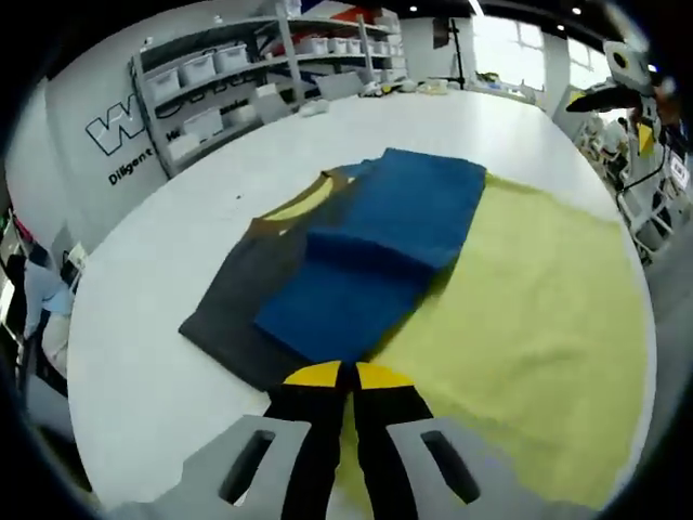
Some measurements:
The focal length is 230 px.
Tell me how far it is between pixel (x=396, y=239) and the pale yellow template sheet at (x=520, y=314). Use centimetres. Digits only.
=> 11.5
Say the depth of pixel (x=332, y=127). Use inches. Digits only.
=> 21.3
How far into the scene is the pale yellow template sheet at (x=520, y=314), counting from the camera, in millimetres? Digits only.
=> 126
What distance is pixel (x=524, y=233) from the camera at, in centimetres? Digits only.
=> 17.7
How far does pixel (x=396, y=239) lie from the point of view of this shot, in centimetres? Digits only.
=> 18.7
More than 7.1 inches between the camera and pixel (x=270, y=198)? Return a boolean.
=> true
